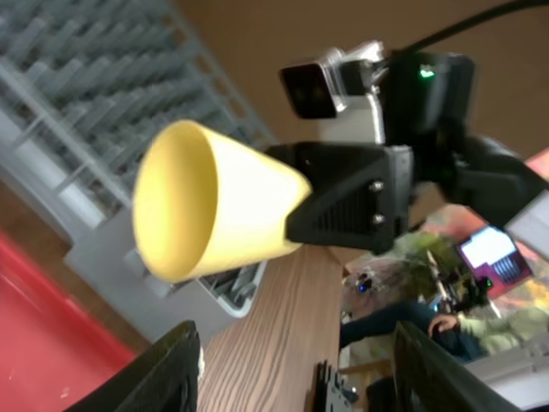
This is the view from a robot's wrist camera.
Query: Can you measure the point at (x=207, y=380) to the point at (x=22, y=215) (cm)? No need to be exact.
Result: around 27 centimetres
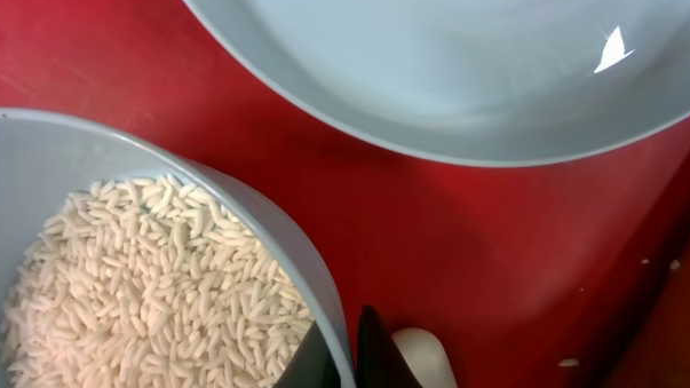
Query: Can you measure the point at (x=435, y=88) to the point at (x=668, y=282) (cm)? No need to be exact.
Result: around 9 centimetres
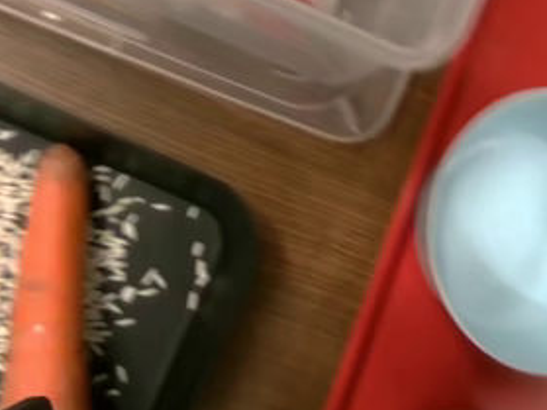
Query: Can you measure the point at (x=99, y=24) to the point at (x=332, y=371) (cm)? No need to be exact.
Result: around 18 centimetres
